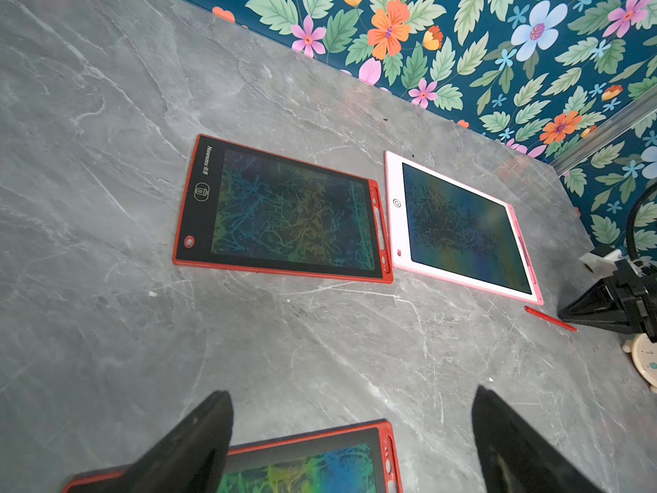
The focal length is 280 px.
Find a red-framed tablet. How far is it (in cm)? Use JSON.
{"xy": [277, 214], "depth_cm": 29.4}
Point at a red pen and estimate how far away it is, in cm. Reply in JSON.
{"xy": [534, 312], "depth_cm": 41.7}
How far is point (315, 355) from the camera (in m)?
0.25
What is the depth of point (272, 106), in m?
0.37
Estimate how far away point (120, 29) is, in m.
0.32
